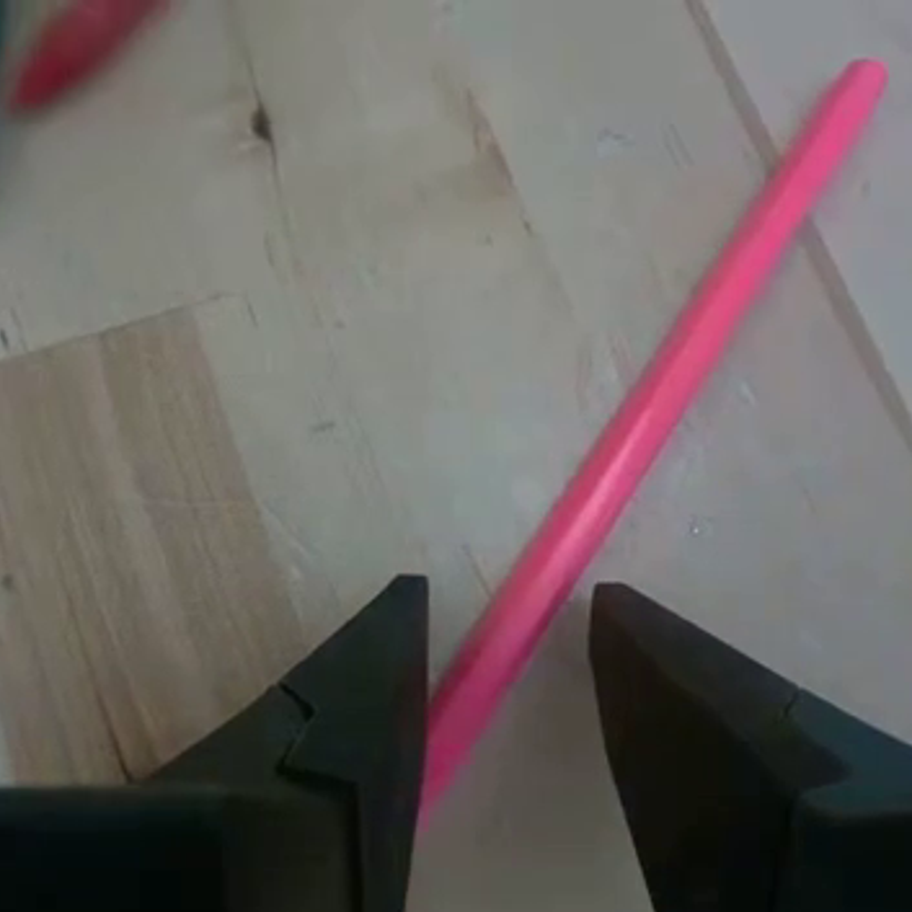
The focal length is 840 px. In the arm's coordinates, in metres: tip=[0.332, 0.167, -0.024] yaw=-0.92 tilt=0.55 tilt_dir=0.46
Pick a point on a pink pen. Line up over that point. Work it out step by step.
Pink pen: at (494, 678)
Where the gripper would land: (513, 614)
Offset right in the picture ≈ -0.005 m
Offset up in the picture ≈ -0.008 m
Picture right, in the arm's axes = (cos(yaw), sin(yaw)) = (cos(-0.92), sin(-0.92)) = (0.606, -0.796)
Picture up, in the arm's axes = (-sin(yaw), cos(yaw)) = (0.796, 0.606)
Move = offset right × picture right + offset up × picture up = -0.005 × (0.606, -0.796) + (-0.008) × (0.796, 0.606) = (-0.009, -0.001) m
Goal = tip + move = (0.332, 0.167) + (-0.009, -0.001) = (0.323, 0.166) m
Distance to move = √((-0.009)² + (-0.001)²) = 0.009 m
Lined up to begin with (within 0.02 m)? 0.009 < 0.02, so yes
